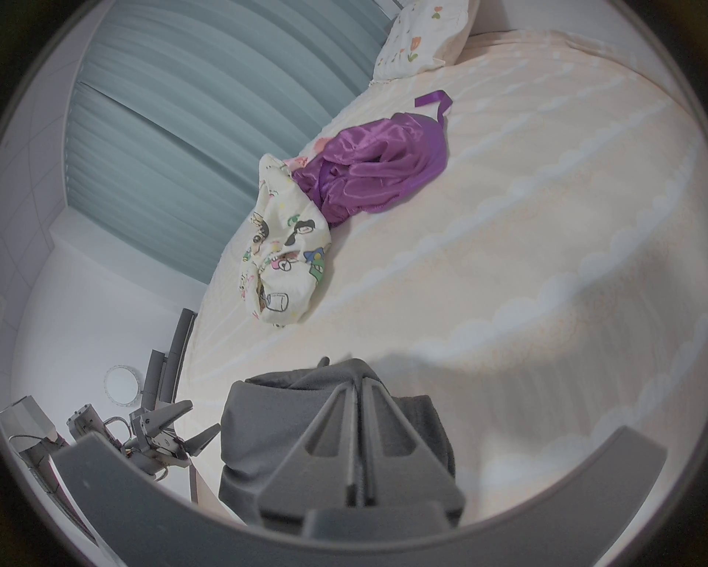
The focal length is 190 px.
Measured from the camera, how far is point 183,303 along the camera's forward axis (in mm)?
2000

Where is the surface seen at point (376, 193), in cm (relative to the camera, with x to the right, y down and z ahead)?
(2.4, -9.4, 19.0)

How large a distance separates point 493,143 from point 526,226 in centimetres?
11.0

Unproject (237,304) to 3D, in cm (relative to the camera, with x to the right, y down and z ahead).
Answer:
(-30.2, 5.3, 44.9)

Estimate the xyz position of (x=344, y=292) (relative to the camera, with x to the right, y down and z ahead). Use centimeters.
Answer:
(-0.9, 0.8, 19.1)

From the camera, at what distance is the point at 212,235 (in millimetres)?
1716

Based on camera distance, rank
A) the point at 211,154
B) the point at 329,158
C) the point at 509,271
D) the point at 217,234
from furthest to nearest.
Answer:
the point at 217,234 > the point at 211,154 > the point at 329,158 > the point at 509,271

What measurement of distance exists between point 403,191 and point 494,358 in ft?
0.536

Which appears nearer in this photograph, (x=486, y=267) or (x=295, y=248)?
(x=486, y=267)

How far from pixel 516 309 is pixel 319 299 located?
18.3 centimetres

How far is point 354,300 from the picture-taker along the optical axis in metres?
0.178

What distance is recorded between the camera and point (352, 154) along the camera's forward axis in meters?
0.201

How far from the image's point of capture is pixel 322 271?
0.710 feet

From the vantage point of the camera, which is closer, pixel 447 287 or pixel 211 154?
pixel 447 287

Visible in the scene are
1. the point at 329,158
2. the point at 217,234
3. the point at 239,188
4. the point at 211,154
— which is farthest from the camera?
the point at 217,234

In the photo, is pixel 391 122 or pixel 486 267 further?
pixel 391 122

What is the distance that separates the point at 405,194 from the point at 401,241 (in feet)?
0.176

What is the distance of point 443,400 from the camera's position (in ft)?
0.309

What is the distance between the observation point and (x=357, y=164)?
19.5cm

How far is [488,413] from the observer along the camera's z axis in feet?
0.246

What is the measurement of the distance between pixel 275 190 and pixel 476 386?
0.941 feet

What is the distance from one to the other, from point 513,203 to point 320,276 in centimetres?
19.1

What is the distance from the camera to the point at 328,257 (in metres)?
0.240
